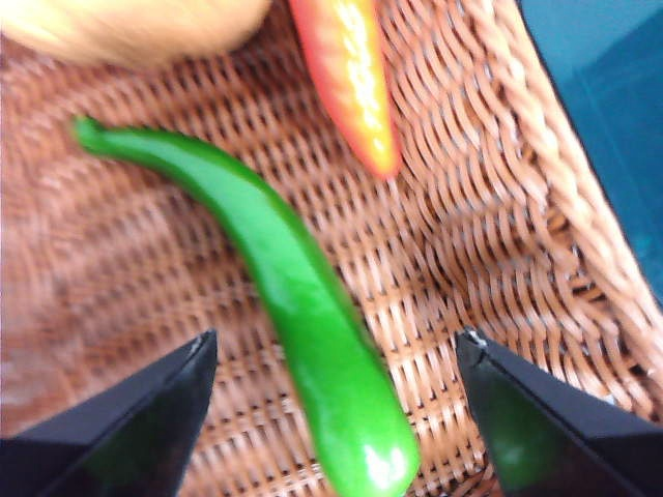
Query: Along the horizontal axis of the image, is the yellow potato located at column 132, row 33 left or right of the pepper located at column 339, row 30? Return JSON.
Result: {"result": "left"}
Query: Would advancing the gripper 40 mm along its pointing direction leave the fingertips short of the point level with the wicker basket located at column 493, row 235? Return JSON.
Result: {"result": false}
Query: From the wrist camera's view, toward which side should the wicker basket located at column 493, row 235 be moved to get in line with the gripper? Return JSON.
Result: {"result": "left"}
